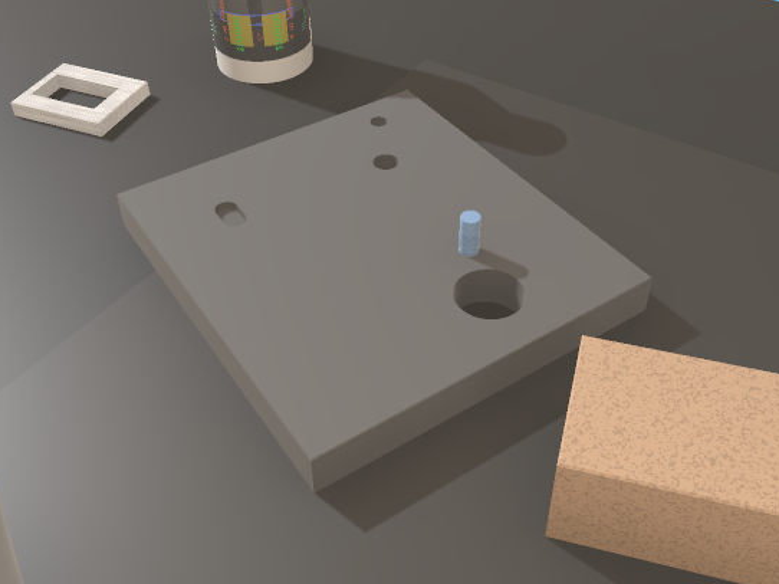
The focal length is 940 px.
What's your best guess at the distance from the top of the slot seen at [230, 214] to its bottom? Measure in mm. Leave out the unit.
4

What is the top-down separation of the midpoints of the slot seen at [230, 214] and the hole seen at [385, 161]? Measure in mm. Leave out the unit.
83

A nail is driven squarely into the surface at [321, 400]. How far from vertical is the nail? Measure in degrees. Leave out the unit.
0

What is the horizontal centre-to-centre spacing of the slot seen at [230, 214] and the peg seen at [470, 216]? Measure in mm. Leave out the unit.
114

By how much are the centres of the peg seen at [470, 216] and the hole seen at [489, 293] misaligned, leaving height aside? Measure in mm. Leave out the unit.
29

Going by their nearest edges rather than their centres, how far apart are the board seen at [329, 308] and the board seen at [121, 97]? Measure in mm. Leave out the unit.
84

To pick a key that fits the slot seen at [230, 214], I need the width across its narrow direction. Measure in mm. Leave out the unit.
11

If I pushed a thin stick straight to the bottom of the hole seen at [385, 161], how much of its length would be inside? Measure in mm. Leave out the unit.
8

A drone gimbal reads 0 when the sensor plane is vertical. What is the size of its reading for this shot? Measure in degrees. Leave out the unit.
43

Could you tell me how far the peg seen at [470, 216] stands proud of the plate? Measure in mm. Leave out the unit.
19

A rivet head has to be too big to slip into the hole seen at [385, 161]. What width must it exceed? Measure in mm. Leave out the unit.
13

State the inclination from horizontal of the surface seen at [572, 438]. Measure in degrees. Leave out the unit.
1

